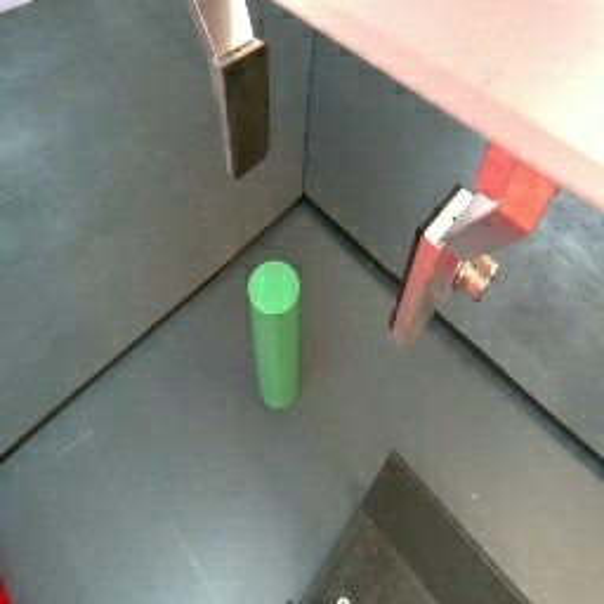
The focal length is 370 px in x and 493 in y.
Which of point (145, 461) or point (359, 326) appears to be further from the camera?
point (359, 326)

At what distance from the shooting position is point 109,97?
0.304 metres

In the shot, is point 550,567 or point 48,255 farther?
point 48,255

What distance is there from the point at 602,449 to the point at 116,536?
35.8cm

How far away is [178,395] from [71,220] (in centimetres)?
13.5

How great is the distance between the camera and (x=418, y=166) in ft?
1.124

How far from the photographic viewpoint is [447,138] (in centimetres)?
32.8

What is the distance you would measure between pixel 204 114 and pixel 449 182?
23.0 cm

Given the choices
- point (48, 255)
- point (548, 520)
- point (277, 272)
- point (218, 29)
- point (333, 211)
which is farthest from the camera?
point (333, 211)

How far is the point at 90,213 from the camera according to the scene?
11.83 inches

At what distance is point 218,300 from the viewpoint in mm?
353

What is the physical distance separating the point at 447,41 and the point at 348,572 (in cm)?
24.3

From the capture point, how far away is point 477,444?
11.35 inches

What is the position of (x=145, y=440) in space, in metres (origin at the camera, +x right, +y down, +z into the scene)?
(-0.118, 0.080, 0.290)

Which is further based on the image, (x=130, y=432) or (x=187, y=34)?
(x=187, y=34)

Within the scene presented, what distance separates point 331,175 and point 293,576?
0.281 metres

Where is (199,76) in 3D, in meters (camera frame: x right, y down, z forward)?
(-0.089, -0.159, 0.342)

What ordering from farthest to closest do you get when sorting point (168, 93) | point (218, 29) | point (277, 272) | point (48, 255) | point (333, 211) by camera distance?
point (333, 211), point (168, 93), point (48, 255), point (277, 272), point (218, 29)

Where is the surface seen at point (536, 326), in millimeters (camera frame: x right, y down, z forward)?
(195, 13, 296)

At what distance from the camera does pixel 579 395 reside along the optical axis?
281 millimetres

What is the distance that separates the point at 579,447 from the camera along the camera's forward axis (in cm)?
28.7

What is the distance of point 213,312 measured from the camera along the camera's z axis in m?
0.346
